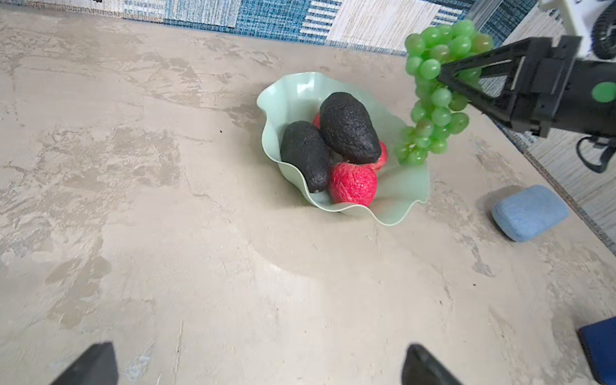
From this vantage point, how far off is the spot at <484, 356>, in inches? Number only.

16.1

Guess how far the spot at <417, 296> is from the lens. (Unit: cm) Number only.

41.7

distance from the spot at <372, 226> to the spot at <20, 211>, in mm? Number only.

376

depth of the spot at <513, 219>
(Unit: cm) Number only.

53.4

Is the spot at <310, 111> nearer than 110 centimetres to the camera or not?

Yes.

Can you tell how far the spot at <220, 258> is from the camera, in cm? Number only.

33.5

